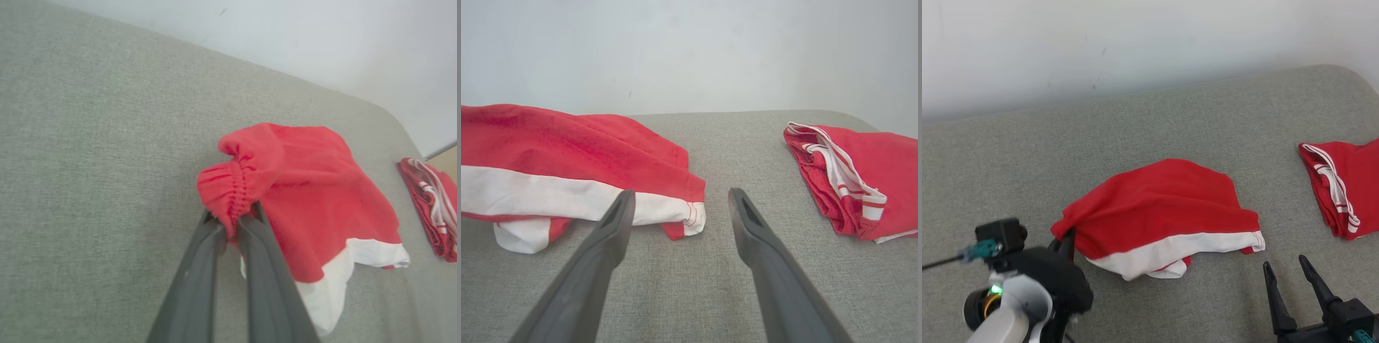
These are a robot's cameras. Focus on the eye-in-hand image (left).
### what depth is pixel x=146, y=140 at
206 millimeters

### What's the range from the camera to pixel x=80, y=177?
167 millimeters

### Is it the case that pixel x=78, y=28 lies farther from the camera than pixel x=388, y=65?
no

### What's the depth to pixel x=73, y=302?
133 millimeters

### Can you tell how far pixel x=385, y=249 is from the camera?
242 millimeters

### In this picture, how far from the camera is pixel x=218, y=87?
293 millimeters

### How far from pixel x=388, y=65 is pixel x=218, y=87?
582 millimeters

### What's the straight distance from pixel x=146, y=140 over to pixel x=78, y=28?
165 millimeters

